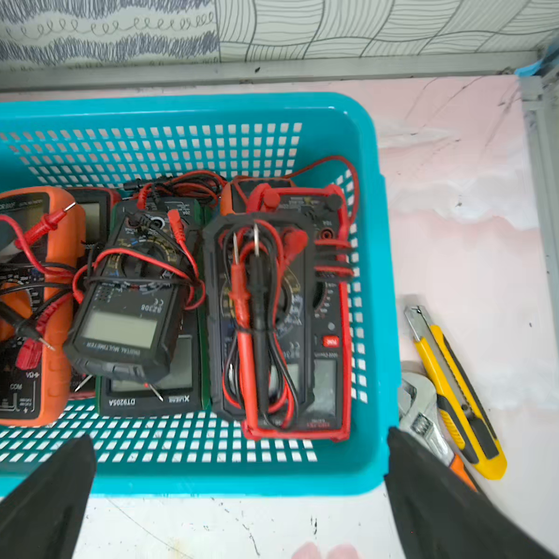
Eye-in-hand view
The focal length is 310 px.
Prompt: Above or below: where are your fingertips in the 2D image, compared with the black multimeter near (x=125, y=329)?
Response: below

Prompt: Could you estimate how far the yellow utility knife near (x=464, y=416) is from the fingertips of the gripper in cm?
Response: 29.4 cm

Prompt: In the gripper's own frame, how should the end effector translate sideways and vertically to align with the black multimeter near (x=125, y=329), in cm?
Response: 7.1 cm to the left; 3.0 cm down

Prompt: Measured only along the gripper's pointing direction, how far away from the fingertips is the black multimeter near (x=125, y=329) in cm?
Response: 10.0 cm

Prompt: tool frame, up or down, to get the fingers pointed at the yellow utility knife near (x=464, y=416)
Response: down

